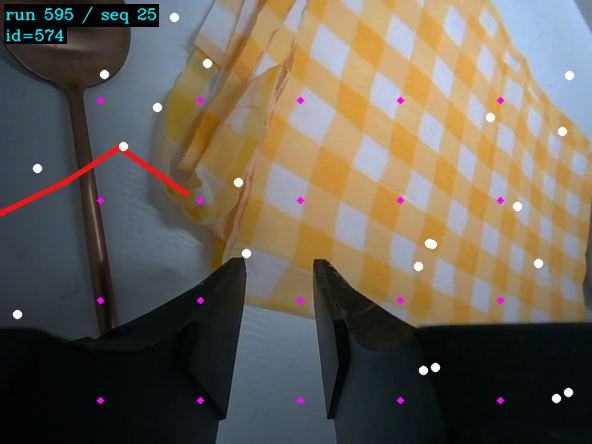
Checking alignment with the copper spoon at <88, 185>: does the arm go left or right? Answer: left
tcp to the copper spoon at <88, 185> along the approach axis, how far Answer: 2.9 cm
